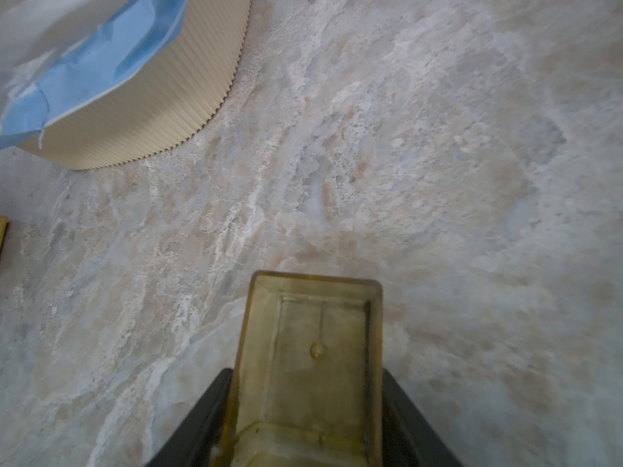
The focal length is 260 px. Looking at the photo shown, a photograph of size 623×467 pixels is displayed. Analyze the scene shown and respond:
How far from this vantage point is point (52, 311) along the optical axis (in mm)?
177

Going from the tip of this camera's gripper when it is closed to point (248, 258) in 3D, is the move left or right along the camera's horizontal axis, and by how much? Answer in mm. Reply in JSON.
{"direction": "left", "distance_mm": 33}

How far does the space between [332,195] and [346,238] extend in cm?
2.3

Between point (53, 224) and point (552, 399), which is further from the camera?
point (53, 224)

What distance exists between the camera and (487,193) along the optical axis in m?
0.109

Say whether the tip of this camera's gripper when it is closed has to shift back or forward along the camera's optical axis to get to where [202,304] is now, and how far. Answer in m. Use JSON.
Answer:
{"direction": "forward", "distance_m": 0.044}

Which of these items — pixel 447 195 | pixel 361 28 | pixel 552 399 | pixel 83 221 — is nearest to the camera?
pixel 552 399

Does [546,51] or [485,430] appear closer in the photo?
[485,430]

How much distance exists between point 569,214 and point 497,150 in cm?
3.4

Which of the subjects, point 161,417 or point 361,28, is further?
point 361,28

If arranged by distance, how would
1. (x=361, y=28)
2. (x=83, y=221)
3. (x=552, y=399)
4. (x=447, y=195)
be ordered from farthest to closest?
(x=83, y=221)
(x=361, y=28)
(x=447, y=195)
(x=552, y=399)

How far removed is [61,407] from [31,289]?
3.79 inches

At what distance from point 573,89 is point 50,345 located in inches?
12.25

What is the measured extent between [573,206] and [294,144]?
126 millimetres

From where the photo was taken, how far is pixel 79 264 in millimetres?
184

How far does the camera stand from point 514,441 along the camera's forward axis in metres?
0.083

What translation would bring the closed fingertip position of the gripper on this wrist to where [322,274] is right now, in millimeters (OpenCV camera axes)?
(5, -33, 27)

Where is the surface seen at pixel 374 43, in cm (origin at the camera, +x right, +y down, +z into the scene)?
(3.7, -10.5, 15.5)

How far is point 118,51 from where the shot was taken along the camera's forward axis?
11.4 cm

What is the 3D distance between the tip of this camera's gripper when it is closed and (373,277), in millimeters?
47

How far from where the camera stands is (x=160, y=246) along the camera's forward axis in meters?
0.162

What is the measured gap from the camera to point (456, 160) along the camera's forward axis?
11.7 centimetres

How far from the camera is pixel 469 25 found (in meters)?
0.137

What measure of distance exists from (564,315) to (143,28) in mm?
192

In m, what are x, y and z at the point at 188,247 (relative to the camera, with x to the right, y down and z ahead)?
(-0.073, 0.008, 0.154)

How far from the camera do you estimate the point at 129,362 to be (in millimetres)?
143

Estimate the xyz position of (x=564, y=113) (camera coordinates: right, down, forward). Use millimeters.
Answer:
(104, -46, 108)
